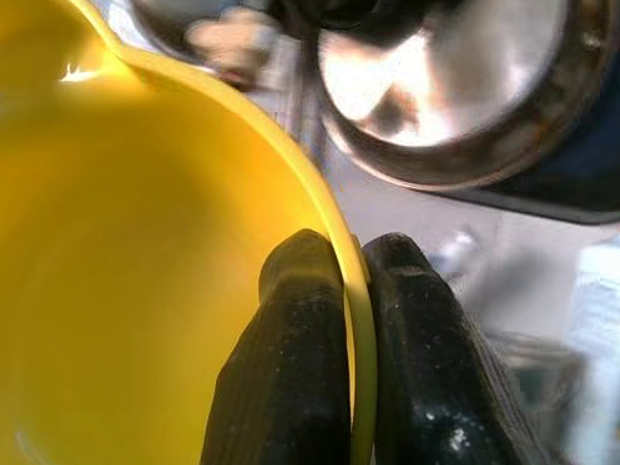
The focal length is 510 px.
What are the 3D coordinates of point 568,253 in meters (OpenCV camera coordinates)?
(0.250, 0.020, 0.491)

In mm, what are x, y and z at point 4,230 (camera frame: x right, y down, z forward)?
(-89, -1, 144)

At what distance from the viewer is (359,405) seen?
69 millimetres

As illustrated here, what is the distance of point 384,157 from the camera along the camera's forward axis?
1.564ft

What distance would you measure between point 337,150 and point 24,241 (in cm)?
42.6

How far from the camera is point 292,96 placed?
53.0cm

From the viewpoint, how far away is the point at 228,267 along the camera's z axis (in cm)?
13.0

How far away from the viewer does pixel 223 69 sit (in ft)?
1.19

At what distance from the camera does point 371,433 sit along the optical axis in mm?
69

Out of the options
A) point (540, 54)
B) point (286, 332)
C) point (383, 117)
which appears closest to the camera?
point (286, 332)

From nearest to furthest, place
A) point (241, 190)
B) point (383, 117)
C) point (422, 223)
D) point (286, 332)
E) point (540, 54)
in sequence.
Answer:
point (286, 332)
point (241, 190)
point (540, 54)
point (383, 117)
point (422, 223)

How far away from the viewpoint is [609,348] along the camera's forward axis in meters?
0.40

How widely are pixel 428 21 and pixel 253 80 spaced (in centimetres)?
17.6

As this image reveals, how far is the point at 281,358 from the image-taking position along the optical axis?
60mm

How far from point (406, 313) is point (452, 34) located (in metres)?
0.42

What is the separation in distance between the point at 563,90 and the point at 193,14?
0.33 m

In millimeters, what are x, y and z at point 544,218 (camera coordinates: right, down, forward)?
(229, -14, 494)

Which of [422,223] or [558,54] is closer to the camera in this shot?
[558,54]

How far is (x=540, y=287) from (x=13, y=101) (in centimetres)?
48.8

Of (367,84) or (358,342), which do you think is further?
(367,84)

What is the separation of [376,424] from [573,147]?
1.445 ft

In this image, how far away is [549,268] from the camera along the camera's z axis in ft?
1.62

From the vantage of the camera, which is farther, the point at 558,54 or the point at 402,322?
the point at 558,54
